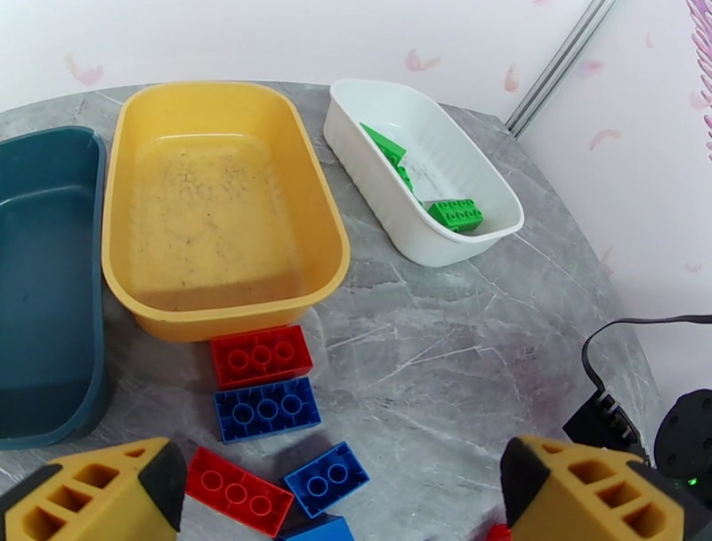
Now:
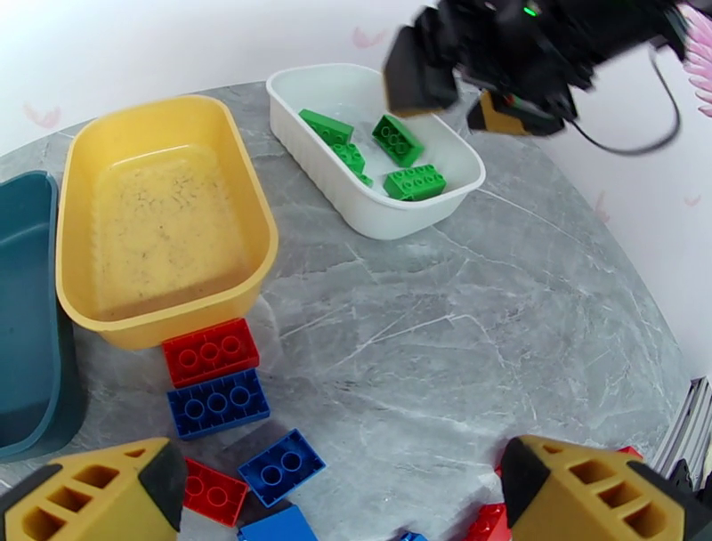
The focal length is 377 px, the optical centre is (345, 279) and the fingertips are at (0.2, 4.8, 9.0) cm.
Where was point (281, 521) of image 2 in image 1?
[326, 533]
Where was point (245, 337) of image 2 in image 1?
[299, 345]
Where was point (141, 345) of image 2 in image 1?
[184, 338]
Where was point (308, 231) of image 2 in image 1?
[356, 246]
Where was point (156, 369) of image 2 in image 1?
[196, 365]
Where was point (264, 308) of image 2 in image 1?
[313, 317]
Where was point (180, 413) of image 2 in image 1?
[226, 416]
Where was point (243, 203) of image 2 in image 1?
[302, 208]
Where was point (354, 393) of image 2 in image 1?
[392, 411]
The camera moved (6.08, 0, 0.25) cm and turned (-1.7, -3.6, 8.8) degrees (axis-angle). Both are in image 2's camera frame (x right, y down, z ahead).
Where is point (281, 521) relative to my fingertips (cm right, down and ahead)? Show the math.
In image 1: (326, 533)
Lens distortion: too large to triangulate
Depth by eye ≈ 18.2 cm
Right of the camera ≈ -3.8 cm
Down from the camera ≈ 14.2 cm
Offset = (right, down, depth) - fingertips = (-3.8, 14.2, 18.2) - (0.2, 4.8, 9.0) = (-4.0, 9.4, 9.2) cm
Would the fingertips close on that exact spot? no
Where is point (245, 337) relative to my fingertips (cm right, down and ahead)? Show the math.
In image 1: (299, 345)
Lens distortion: small
With the camera's turn undone = (299, 345) rotated by (1.7, 3.6, -8.8) degrees = (333, 338)
Shift in x = 333 - 245 = 88 px
Pixels from centre = 333 - 345 = -12 px
Depth = (focal length * move right - pixels from centre * move ahead) / shift = (377 * 6.08 - (-12) * 0.25) / 88 = (2292.16 - (-3)) / 88 = 2295.16 / 88 = 26.1 cm
Right of the camera ≈ -7.2 cm
Down from the camera ≈ 4.2 cm
Offset = (right, down, depth) - fingertips = (-7.2, 4.2, 26.1) - (0.2, 4.8, 9.0) = (-7.4, -0.6, 17.1) cm
Would the fingertips close on that exact spot? no
